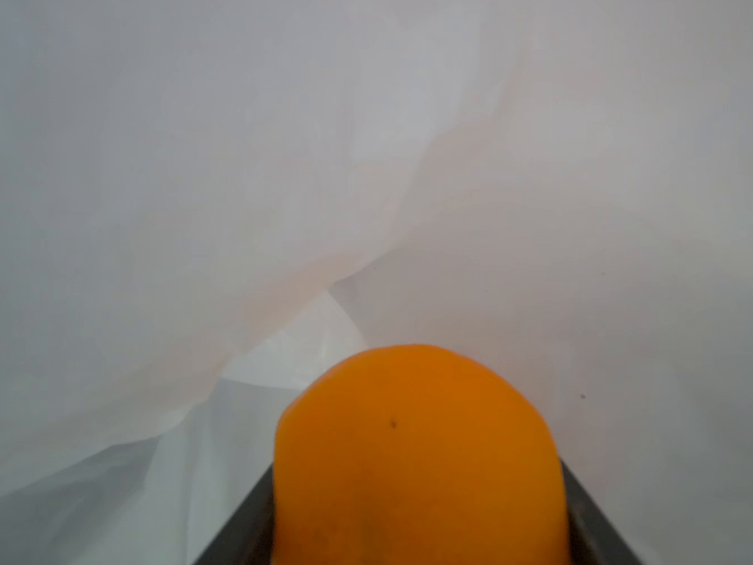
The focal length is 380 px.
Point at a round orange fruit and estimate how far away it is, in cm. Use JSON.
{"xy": [421, 409], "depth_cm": 7.5}
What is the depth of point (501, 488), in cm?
6.9
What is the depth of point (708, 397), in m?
0.117
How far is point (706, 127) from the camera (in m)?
0.137
